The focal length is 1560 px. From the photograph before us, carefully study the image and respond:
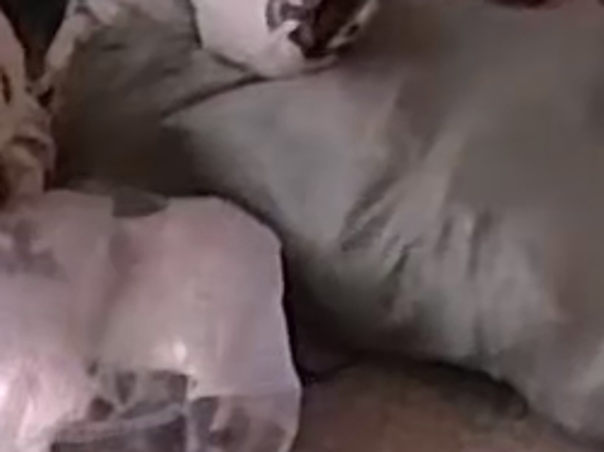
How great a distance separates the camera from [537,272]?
1.374 metres

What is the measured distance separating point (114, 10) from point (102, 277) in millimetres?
442

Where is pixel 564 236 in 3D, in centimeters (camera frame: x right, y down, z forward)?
(22.7, 0.9, 139.2)

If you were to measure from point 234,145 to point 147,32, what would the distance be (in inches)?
7.53

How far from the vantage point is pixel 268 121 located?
4.949 feet

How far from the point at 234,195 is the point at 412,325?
0.213 m

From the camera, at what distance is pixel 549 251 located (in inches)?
54.40

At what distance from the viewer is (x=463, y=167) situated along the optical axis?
1421 millimetres

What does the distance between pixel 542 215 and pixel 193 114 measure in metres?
0.355

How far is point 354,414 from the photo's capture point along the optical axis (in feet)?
4.741

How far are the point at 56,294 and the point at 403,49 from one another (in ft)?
1.404

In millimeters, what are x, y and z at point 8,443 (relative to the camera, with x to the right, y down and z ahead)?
(-224, 166, 1188)

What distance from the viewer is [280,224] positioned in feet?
4.804

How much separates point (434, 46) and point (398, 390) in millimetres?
322

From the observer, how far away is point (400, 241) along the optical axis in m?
1.416

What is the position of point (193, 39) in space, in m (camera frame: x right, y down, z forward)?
(-0.114, -0.196, 1.630)

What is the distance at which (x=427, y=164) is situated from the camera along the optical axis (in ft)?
4.704

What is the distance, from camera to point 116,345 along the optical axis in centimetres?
123.6
